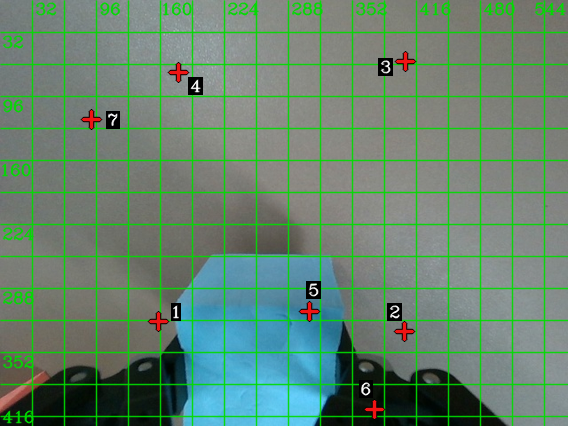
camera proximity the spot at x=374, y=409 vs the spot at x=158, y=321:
The spot at x=374, y=409.
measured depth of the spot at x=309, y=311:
12 centimeters.
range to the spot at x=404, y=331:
21 centimeters.
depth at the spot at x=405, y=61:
19 centimeters.
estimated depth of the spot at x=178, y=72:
19 centimeters.
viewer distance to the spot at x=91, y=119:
19 centimeters.
